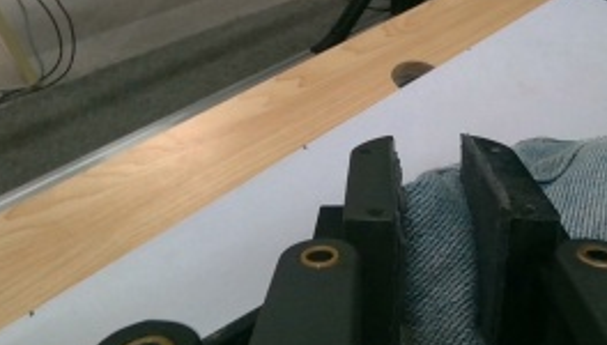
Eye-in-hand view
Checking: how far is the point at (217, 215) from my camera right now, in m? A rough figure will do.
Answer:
0.35 metres.
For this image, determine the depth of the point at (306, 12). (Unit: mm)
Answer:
1707 millimetres.
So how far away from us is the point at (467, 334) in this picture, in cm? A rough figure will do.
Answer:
8 centimetres.
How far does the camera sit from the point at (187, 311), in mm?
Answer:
306 millimetres.
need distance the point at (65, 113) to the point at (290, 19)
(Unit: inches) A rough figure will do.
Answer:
29 inches.
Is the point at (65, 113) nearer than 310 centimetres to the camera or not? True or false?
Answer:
True.
